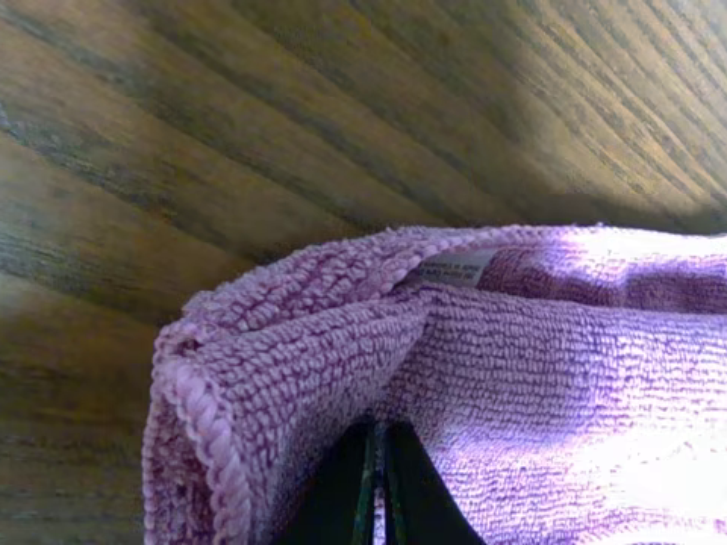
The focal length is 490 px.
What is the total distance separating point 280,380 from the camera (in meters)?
0.07

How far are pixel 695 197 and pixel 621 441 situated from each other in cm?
7.9

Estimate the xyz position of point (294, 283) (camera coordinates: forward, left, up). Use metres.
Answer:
(0.077, 0.011, -0.002)

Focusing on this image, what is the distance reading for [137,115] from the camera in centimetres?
6.9

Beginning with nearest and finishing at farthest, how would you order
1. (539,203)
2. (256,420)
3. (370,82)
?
(256,420), (370,82), (539,203)

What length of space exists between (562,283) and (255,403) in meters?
0.08

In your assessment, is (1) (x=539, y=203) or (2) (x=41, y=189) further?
(1) (x=539, y=203)

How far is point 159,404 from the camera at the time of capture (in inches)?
2.57

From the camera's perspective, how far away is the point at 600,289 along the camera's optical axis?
4.47 inches

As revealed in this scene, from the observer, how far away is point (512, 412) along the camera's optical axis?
0.09m

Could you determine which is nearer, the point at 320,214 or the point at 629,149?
the point at 320,214

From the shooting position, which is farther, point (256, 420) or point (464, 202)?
point (464, 202)

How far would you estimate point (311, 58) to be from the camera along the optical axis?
0.08 m

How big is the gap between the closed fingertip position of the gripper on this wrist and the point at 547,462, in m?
0.04

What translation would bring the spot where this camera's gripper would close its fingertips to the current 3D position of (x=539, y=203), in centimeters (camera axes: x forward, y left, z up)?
(1.5, -3.9, 5.0)

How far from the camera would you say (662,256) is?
0.12 meters

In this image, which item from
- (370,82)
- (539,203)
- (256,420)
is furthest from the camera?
(539,203)

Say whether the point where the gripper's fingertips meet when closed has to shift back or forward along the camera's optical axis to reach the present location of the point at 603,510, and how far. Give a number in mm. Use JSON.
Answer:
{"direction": "forward", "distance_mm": 28}

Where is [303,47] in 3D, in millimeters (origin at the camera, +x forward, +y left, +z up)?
(79, 10, 36)

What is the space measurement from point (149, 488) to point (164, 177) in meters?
0.04

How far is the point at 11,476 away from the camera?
0.07 meters

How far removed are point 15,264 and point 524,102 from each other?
9.5 centimetres

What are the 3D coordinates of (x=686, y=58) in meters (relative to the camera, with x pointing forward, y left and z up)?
(0.127, -0.085, 0.057)

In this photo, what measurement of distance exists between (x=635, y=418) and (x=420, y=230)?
6.5 centimetres

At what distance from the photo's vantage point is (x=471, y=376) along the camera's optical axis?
0.09 meters

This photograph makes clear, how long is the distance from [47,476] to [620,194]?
0.436 feet

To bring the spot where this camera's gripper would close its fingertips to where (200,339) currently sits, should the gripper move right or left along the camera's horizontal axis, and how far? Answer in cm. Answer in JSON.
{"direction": "left", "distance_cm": 2.4}
